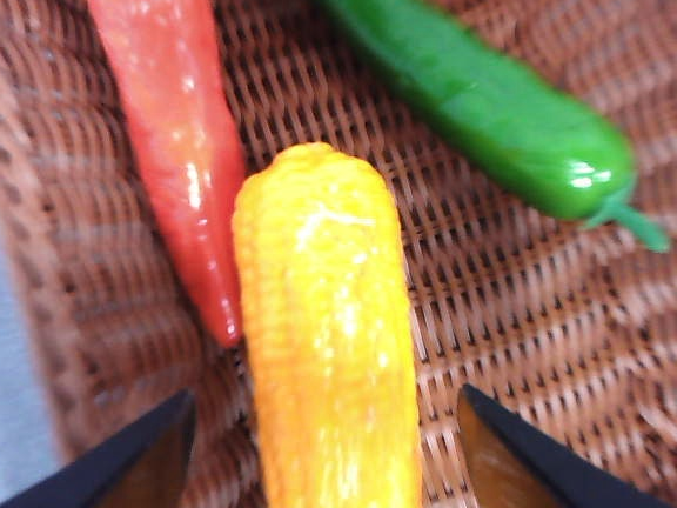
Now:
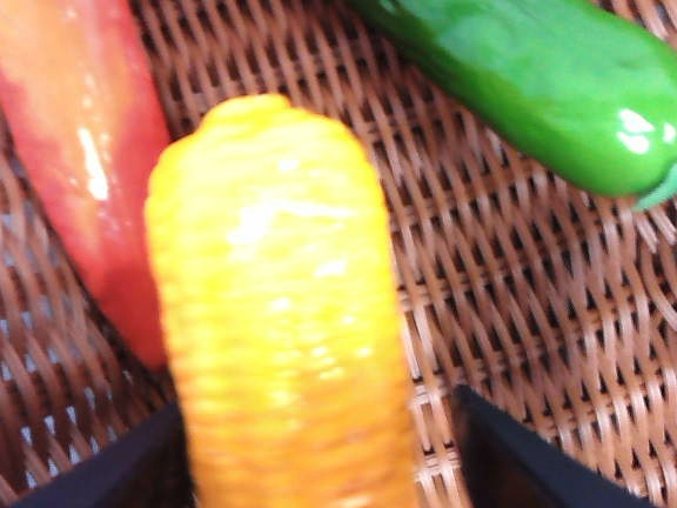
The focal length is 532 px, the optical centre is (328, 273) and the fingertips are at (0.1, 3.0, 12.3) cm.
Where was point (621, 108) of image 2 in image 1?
[569, 157]
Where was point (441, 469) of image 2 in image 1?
[443, 433]
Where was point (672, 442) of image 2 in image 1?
[623, 415]
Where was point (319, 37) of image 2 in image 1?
[352, 100]
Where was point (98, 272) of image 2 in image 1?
[192, 266]
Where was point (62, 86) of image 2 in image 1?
[179, 132]
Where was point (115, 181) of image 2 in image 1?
[210, 200]
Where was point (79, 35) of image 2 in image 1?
[194, 99]
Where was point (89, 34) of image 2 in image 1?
[200, 98]
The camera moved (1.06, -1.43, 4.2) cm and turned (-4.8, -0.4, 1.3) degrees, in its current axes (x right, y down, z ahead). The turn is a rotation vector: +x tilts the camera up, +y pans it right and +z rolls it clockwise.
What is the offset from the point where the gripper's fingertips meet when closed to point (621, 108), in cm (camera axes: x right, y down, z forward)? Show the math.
In image 1: (569, 157)
Lens distortion: small
Corrected for the turn = (569, 157) rotated by (4.8, 0.4, -1.3) degrees = (576, 103)
Disparity in x = 576 − 621 = -45 px
Pixels from centre = 576 − 328 = 248 px
Depth = (focal length × move right − pixels from centre × move ahead) / disparity = (532 × 1.06 − 248 × 4.2) / (-45) = (563.92 − 1041.6) / (-45) = -477.68 / (-45) = 10.6 cm
Right of the camera = (x − centre x) × depth / focal length = (621 − 328) × 10.6 / 532 = 5.8 cm
Down from the camera = (y − centre y) × depth / focal length = (108 − 273) × 10.6 / 532 = -3.3 cm
Offset = (right, down, depth) − fingertips = (5.8, -3.3, 10.6) − (0.1, 3.0, 12.3) = (5.7, -6.3, -1.7) cm
Between the fingers? no
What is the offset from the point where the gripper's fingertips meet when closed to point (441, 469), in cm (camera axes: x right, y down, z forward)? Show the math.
In image 1: (443, 433)
Lens distortion: small
Corrected for the turn = (443, 433) rotated by (4.8, 0.4, -1.3) degrees = (447, 383)
Disparity in y = 383 − 469 = -86 px
Pixels from centre = 383 − 273 = 110 px
Depth = (focal length × move down − pixels from centre × move ahead) / disparity = (532 × (-1.43) − 110 × 4.2) / (-86) = (-760.76 − 462) / (-86) = -1222.76 / (-86) = 14.2 cm
Right of the camera = (x − centre x) × depth / focal length = (441 − 328) × 14.2 / 532 = 3.0 cm
Down from the camera = (y − centre y) × depth / focal length = (469 − 273) × 14.2 / 532 = 5.2 cm
Offset = (right, down, depth) − fingertips = (3.0, 5.2, 14.2) − (0.1, 3.0, 12.3) = (2.9, 2.2, 1.9) cm
Between the fingers? no
